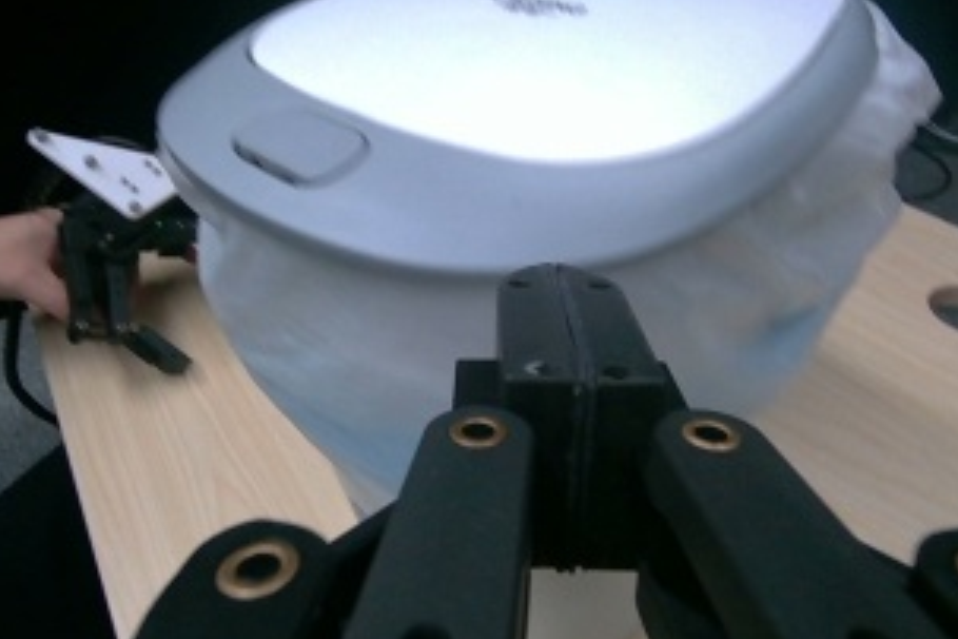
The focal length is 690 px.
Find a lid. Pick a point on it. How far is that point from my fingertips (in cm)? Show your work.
Where the fingertips would meet: pixel (536, 308), depth ≈ 11.2 cm
Lid: pixel (621, 124), depth ≈ 16.0 cm
Forward = object depth - fingertip depth = 16.0 - 11.2 = 4.8 cm
Right of the fingertips ≈ 2.3 cm
Down from the fingertips ≈ -4.0 cm
Straight-line distance = sqrt(forward^2 + right^2 + down^2) = sqrt(4.8^2 + 2.3^2 + (-4.0)^2) = 6.7 cm
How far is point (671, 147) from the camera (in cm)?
15.1
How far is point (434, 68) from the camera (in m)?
0.19
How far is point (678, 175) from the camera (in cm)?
14.7
